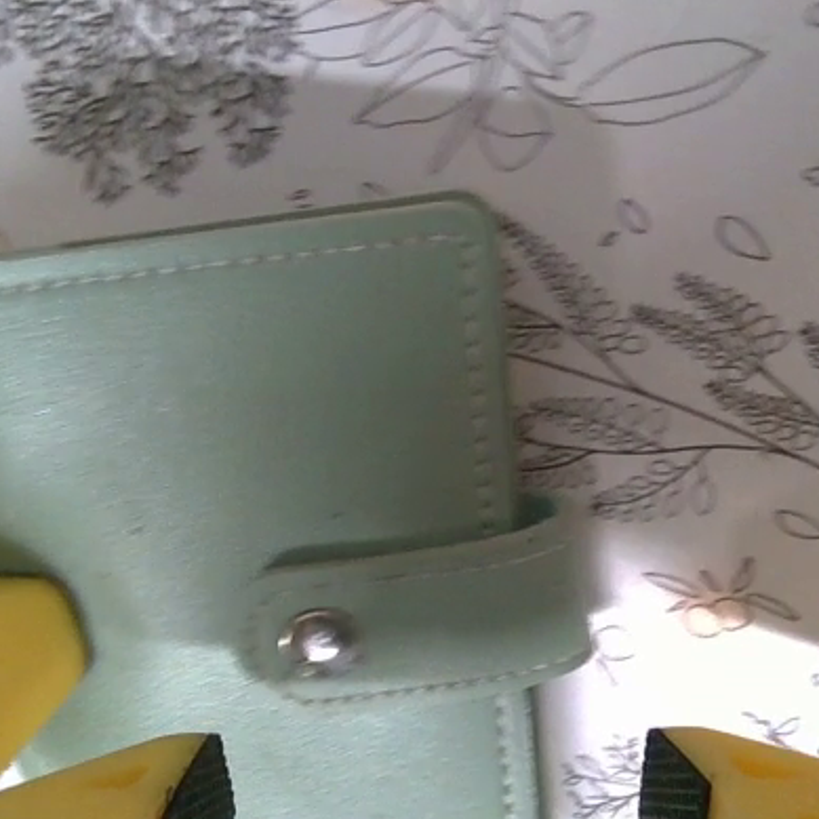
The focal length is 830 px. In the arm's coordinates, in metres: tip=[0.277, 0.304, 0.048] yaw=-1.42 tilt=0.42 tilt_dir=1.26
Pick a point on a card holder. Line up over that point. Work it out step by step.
Card holder: pixel (236, 428)
Going straight down, the gripper lands at: (479, 700)
Offset right in the image ≈ -0.028 m
Offset up in the image ≈ 0.037 m
Image right, in the arm's axes = (cos(yaw), sin(yaw)) = (cos(-1.42), sin(-1.42)) = (0.150, -0.989)
Image up, in the arm's axes = (-sin(yaw), cos(yaw)) = (0.989, 0.150)
Move = offset right × image right + offset up × image up = -0.028 × (0.150, -0.989) + 0.037 × (0.989, 0.150) = (0.032, 0.033) m
New position = tip + move = (0.277, 0.304) + (0.032, 0.033) = (0.309, 0.337) m
Distance to move = √(0.032² + 0.033²) = 0.046 m
Lined up before moving (within 0.02 m)? 0.046 ≥ 0.02, so no
